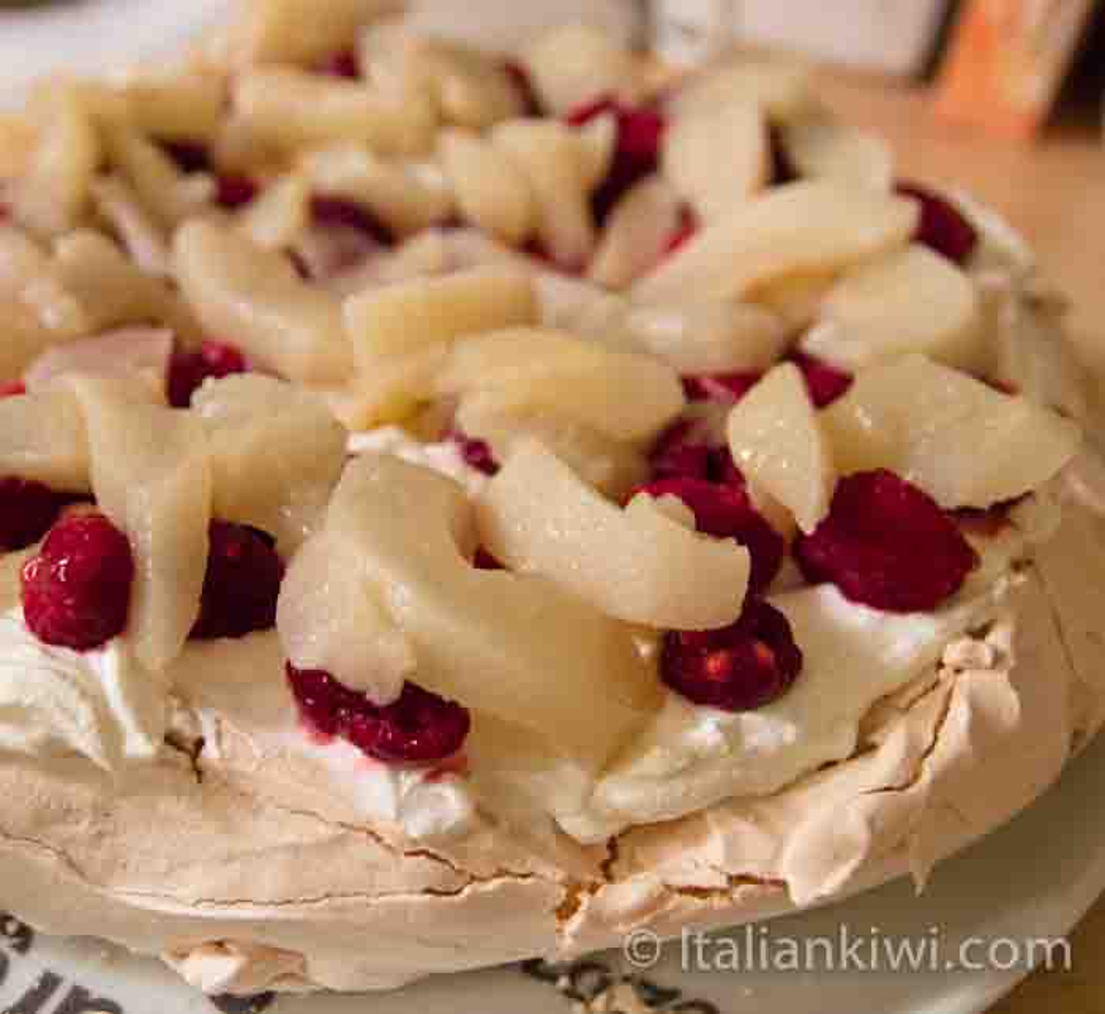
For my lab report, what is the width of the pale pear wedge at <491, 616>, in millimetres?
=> 19 millimetres.
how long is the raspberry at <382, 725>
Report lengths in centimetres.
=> 2.2 centimetres.
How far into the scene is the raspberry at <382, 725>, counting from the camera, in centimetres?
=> 29.0 centimetres.
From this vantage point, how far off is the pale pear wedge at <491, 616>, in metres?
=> 0.290 metres.
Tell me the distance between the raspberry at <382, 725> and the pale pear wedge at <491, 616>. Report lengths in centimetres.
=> 1.9 centimetres.
